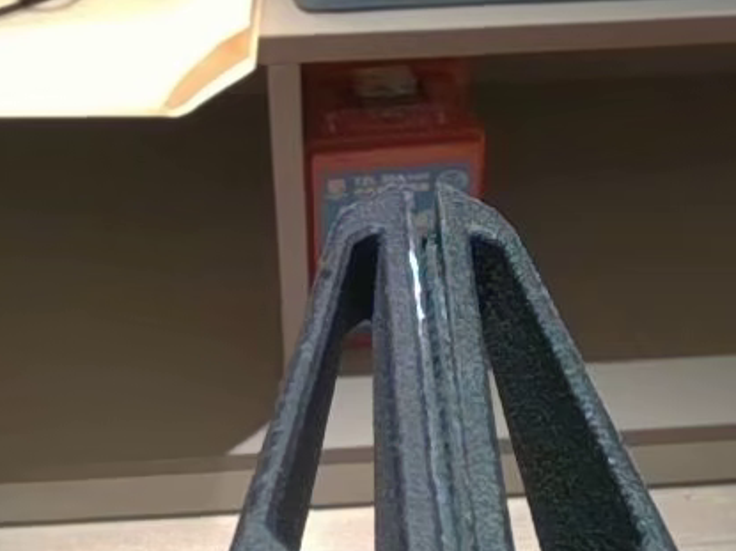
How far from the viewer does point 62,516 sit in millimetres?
885

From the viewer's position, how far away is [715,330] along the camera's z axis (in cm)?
96.4

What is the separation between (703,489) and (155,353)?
453 millimetres

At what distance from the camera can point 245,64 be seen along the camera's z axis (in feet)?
2.005

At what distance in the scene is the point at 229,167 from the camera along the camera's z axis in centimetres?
111.0

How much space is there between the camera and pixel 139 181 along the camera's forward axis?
1094 mm

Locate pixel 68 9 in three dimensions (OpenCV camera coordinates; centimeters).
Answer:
(-16.9, -15.0, 64.3)

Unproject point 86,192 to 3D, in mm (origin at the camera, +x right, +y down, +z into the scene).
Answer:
(-267, -80, 1085)

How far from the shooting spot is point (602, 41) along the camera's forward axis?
2.164 ft

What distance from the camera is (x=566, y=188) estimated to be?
1.097m

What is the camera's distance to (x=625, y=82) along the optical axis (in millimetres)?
1224

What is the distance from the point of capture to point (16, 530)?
0.886 meters

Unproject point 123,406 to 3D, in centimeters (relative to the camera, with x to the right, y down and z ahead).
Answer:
(-19.1, 10.2, 89.5)

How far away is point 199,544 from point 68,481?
0.111 metres

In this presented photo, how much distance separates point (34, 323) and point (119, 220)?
0.470ft
